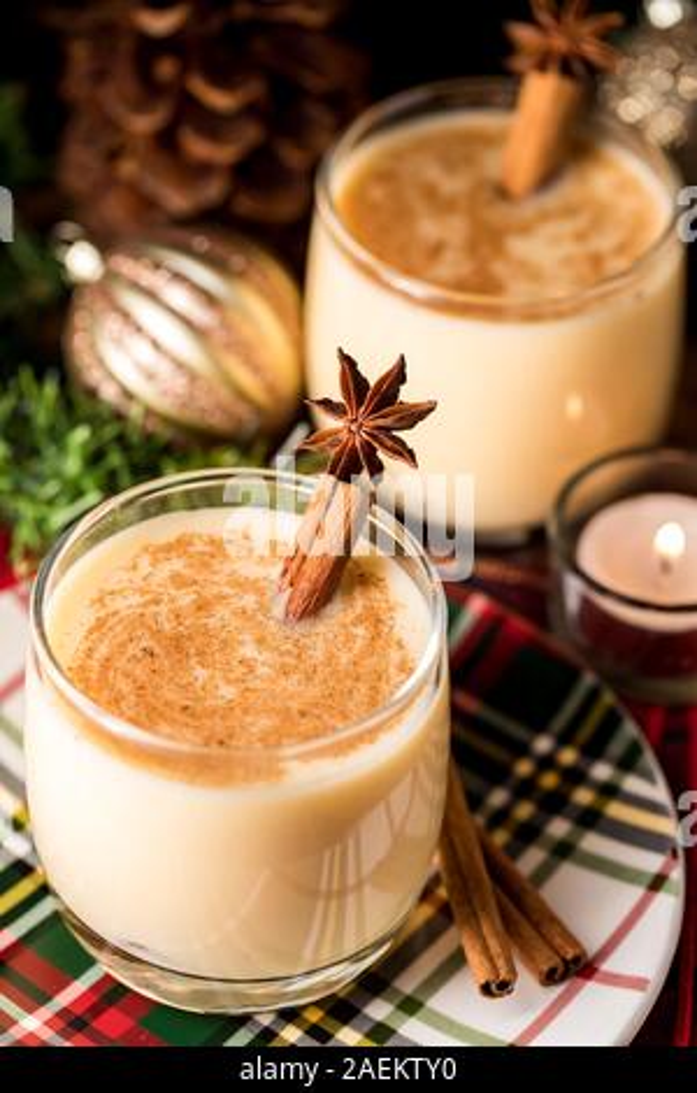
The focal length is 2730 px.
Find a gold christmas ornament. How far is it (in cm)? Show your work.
Location: (187, 333)
Endpoints: (68, 273), (300, 382)
Size in pixels = sqrt((300 - 68)**2 + (382 - 273)**2) = 256 px
Actual size ~ 6.5 cm
Depth = focal length * actual size / size in pixels = 2730 * 6.5 / 256 = 69.3 cm
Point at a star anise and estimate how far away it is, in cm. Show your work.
Location: (365, 422)
Endpoints: (333, 475), (405, 361)
Size in pixels = sqrt((405 - 333)**2 + (475 - 361)**2) = 135 px
Actual size ~ 2.6 cm
Depth = focal length * actual size / size in pixels = 2730 * 2.6 / 135 = 52.6 cm
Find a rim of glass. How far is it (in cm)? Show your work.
Location: (221, 752)
Endpoints: (31, 603), (444, 636)
Size in pixels = sqrt((444 - 31)**2 + (636 - 603)**2) = 414 px
Actual size ~ 7.9 cm
Depth = focal length * actual size / size in pixels = 2730 * 7.9 / 414 = 52.1 cm
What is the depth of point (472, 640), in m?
0.65
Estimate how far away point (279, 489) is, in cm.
57.0
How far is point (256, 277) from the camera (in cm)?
70.4
